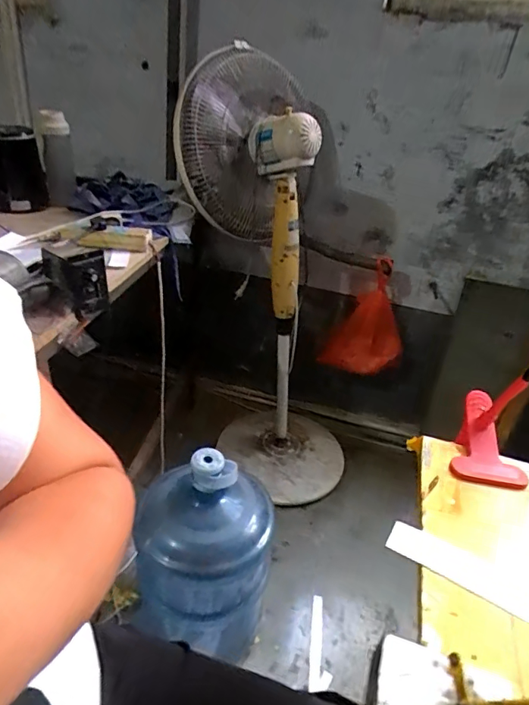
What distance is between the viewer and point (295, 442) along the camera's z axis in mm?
1434

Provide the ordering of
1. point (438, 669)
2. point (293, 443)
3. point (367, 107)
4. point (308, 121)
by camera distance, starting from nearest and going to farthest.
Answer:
1. point (438, 669)
2. point (308, 121)
3. point (367, 107)
4. point (293, 443)

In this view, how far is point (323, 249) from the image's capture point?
4.563 feet

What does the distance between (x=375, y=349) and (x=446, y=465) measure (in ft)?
3.166

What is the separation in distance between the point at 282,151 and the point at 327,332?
673 mm

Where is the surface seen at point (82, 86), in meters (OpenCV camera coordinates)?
(-0.550, -0.805, 1.428)

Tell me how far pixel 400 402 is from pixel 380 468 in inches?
10.45

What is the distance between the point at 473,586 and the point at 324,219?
3.671 ft

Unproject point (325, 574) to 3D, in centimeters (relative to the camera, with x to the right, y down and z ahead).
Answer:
(14.9, 54.0, 114.7)

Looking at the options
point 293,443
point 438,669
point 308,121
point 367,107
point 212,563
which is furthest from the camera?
point 293,443

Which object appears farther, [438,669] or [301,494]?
[301,494]

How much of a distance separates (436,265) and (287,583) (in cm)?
95.3

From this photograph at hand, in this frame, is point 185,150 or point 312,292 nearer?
point 185,150

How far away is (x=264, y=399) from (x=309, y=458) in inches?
13.35

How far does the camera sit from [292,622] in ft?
3.459

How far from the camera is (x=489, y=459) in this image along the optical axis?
0.480 metres

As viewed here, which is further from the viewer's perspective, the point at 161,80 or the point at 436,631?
the point at 161,80

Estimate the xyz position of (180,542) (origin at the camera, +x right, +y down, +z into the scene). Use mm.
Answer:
(-141, 320, 795)

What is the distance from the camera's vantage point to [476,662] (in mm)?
315

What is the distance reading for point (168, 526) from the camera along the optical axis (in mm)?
813

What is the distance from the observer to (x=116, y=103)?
1.405m

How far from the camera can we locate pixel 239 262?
1.496 m

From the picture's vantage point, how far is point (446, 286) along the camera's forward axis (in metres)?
1.379
